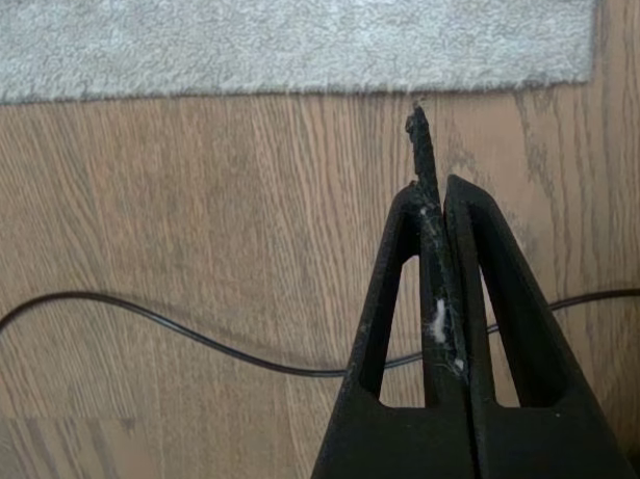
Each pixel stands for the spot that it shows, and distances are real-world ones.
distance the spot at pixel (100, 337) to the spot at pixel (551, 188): 15.1 inches.
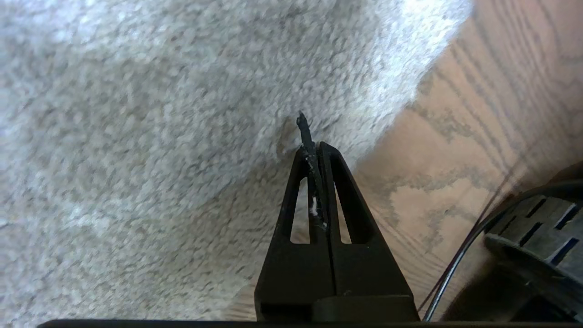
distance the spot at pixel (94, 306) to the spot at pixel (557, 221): 11.8 inches.
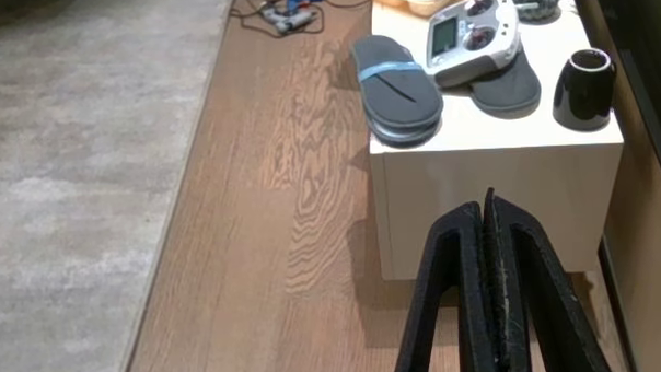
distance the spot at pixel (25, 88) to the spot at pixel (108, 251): 27.7 inches.
